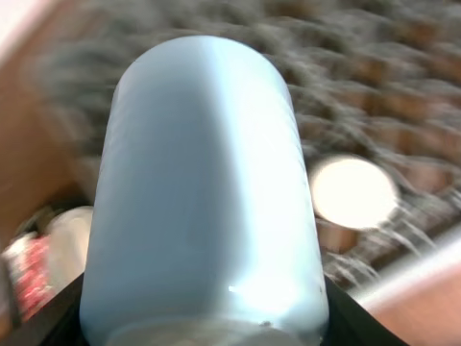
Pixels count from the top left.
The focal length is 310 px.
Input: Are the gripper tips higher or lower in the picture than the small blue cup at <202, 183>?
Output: Lower.
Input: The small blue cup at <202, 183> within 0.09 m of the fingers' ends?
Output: Yes.
